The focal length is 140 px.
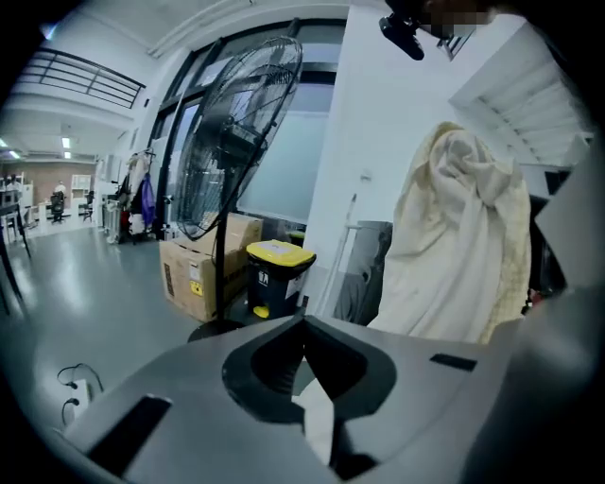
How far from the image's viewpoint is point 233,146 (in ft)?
1.318

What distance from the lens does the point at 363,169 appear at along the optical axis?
95.9 cm

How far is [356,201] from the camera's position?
1.009 meters

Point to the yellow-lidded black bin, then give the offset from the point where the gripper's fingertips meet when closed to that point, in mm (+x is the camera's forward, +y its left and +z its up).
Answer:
(273, 280), offset (768, 179, -180)

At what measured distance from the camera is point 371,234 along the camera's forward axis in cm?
49.0

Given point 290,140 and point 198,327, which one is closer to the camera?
point 198,327

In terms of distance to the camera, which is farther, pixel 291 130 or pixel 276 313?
pixel 291 130

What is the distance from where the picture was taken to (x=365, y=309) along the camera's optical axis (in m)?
0.387

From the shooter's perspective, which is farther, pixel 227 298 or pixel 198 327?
pixel 227 298

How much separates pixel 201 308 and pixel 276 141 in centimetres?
168.6

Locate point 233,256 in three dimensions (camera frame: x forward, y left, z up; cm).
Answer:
(95.4, 47.9, -9.3)

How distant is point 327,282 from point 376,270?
0.341 metres

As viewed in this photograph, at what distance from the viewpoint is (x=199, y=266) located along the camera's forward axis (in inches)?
26.99

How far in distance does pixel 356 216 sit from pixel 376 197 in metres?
0.212

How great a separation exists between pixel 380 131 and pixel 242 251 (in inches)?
57.27

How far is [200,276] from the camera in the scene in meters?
0.699

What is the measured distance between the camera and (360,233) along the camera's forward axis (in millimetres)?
681

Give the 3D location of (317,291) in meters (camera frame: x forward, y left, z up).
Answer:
(1.010, -0.120, -0.353)
